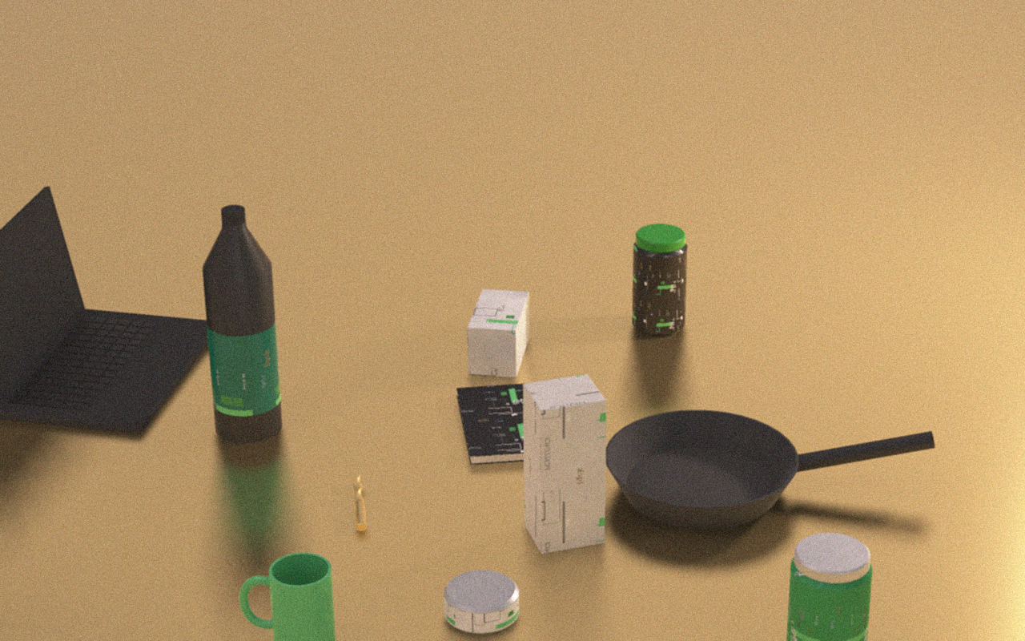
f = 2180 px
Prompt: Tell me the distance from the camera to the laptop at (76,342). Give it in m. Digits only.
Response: 3.06

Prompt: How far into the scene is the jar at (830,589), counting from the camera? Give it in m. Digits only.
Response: 2.28

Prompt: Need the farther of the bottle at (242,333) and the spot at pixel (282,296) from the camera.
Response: spot at pixel (282,296)

